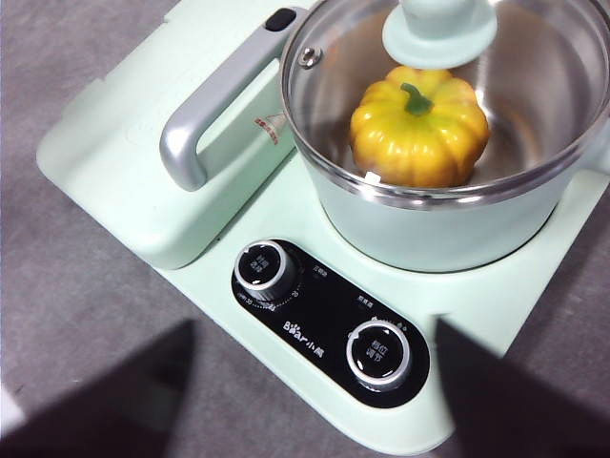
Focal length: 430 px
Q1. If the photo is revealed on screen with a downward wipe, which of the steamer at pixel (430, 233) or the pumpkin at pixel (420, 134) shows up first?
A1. the pumpkin

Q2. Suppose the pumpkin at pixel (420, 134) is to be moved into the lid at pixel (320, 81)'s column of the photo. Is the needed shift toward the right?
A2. no

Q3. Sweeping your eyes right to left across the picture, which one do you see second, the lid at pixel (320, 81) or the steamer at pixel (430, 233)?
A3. the lid

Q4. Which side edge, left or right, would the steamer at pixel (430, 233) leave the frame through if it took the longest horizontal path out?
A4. left

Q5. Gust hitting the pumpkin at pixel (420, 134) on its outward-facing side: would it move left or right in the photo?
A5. left

